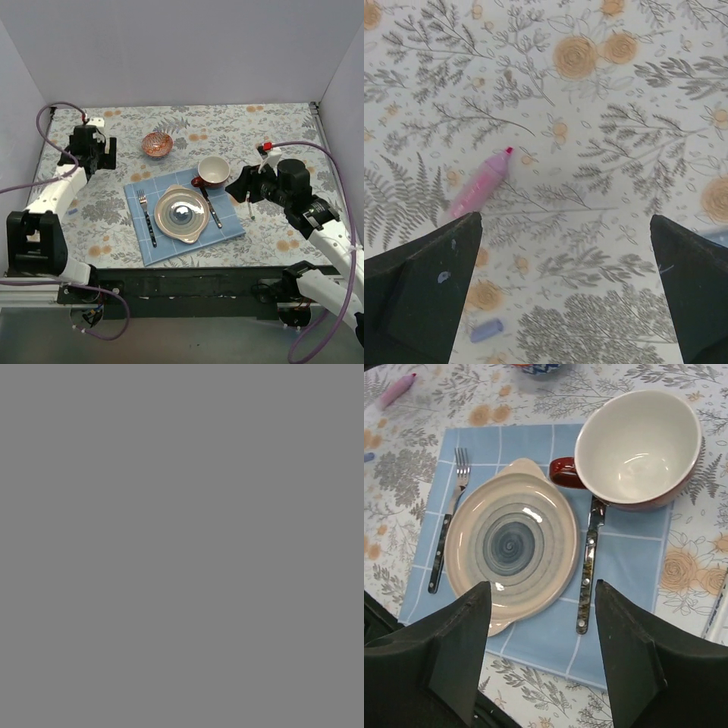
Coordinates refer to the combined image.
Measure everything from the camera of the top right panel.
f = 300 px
<question>The lilac cap near (487,330) sits on which side of the fingers, left or right?</question>
<answer>Looks like left.</answer>
<question>How far must I push the gripper forward so the fingertips line up with the pink pen near (479,186)?</question>
<answer>The pink pen near (479,186) is 0.096 meters ahead.</answer>
<question>At what distance from the camera does the lilac cap near (487,330) appear?</question>
<answer>About 0.290 meters.</answer>
<question>Relative to where the hand is now, is the pink pen near (479,186) left or right?</question>
<answer>Should be left.</answer>
